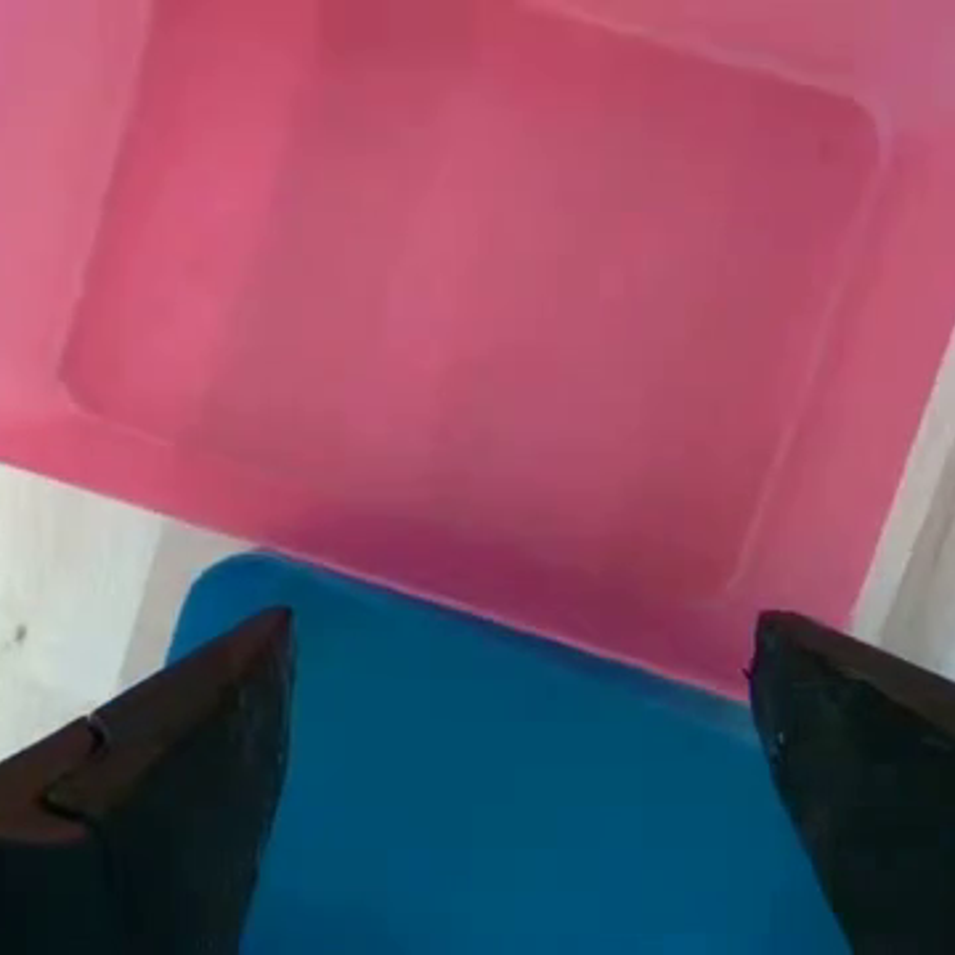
Is the robot's tool lined up with the pink tray at 444,287, allowing 0.01 m of error?
Answer: Nope.
Distance of the pink tray at 444,287 from the lens? Reply in plain English.
Answer: Roughly 0.277 m from the viewpoint.
